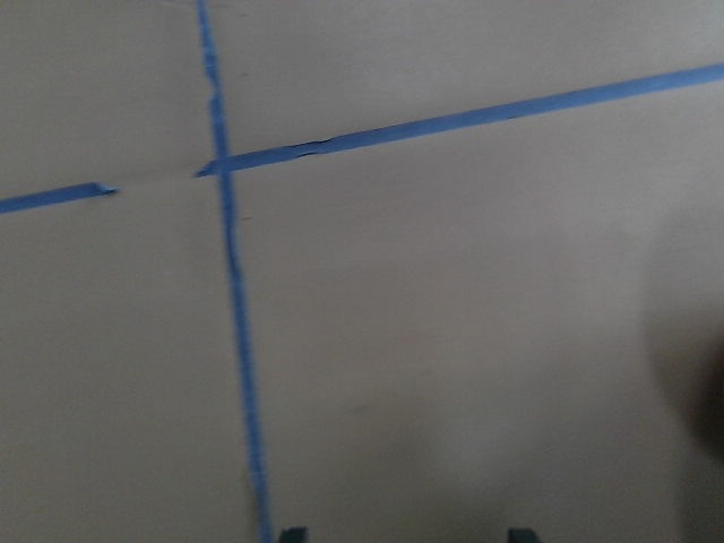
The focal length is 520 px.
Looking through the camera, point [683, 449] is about 31.5 cm away.
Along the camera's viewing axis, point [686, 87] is 32.5 cm out.
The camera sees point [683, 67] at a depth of 32.6 cm.
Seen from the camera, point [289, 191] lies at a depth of 34.1 cm.
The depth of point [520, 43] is 33.4 cm.
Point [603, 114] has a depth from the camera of 32.8 cm.
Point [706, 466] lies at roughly 31.3 cm from the camera.
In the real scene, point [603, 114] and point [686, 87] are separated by 5.3 cm, point to point.
